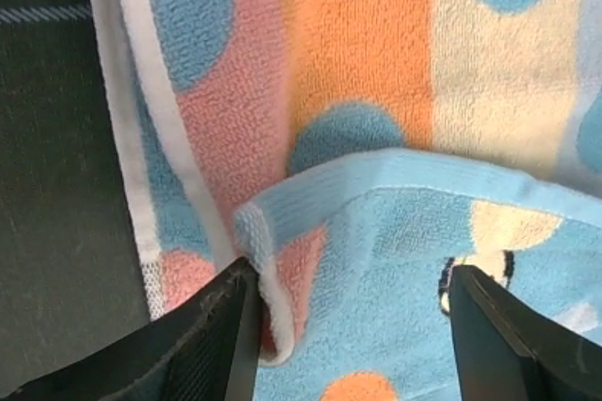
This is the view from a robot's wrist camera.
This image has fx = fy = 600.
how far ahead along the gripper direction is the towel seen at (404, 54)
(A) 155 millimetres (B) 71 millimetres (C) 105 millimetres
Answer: B
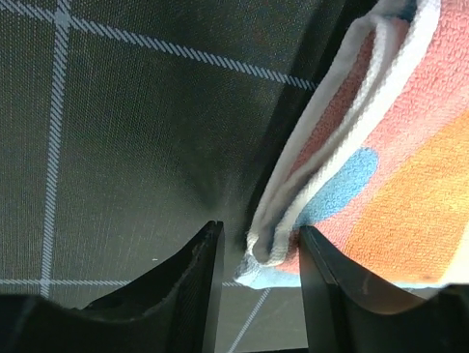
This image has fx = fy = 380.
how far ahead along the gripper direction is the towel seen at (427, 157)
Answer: 12 millimetres.
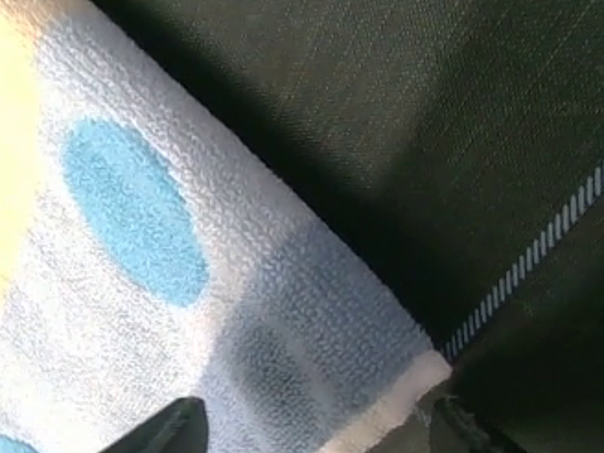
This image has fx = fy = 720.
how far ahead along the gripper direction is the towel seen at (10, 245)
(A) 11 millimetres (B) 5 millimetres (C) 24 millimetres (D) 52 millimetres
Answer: D
